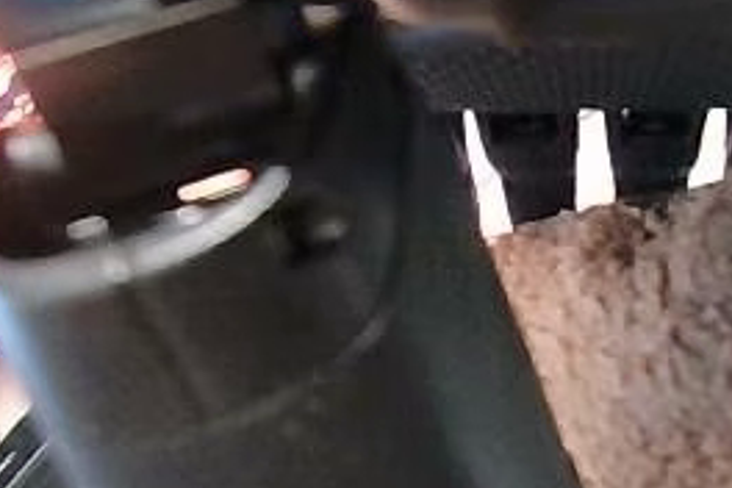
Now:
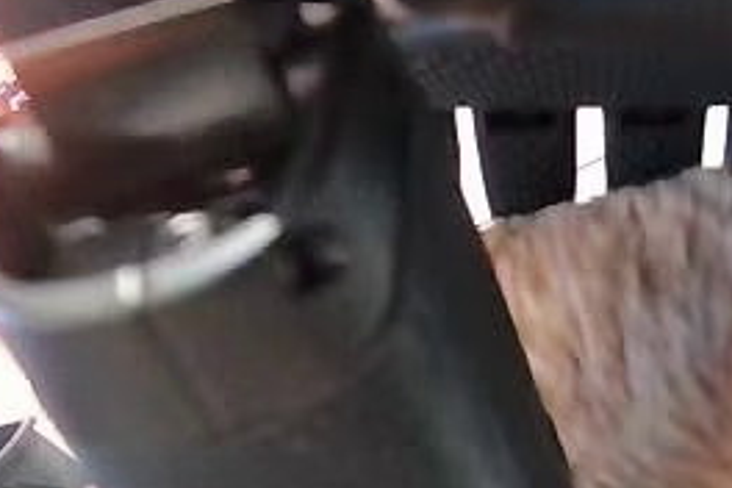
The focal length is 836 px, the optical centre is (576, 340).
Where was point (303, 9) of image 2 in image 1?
on the gripper
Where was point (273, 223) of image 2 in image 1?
moved
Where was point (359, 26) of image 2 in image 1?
on the gripper
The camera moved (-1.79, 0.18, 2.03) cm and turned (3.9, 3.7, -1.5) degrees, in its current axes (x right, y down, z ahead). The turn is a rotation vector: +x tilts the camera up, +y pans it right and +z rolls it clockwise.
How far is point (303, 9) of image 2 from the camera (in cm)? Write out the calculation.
In image 1: it moves with the camera, so can't triangulate
Estimated depth ~ 5.3 cm
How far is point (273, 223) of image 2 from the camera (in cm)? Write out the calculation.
In image 1: it moved, so can't triangulate
Estimated depth ~ 4.9 cm
